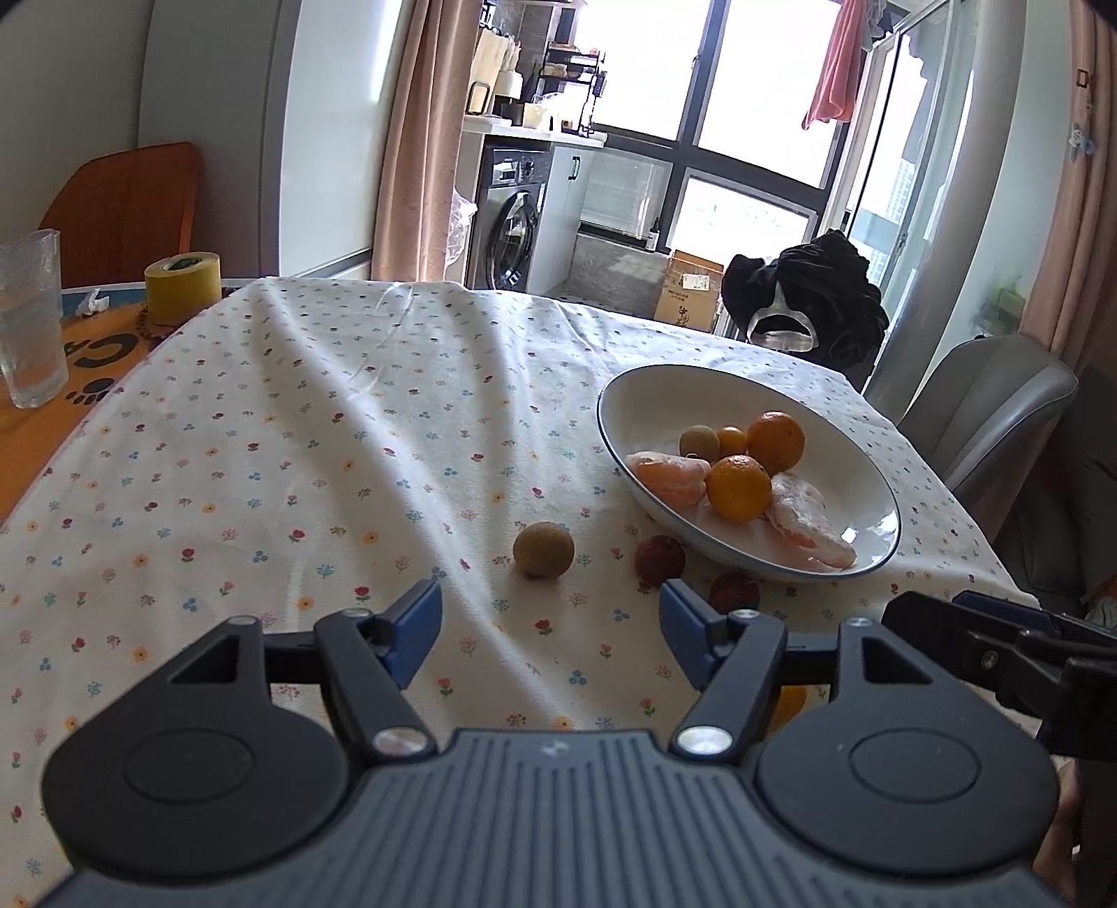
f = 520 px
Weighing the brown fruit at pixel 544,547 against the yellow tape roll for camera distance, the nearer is the brown fruit.
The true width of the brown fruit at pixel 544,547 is twenty-seven millimetres.
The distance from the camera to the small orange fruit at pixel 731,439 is three hundred twenty-four millimetres.
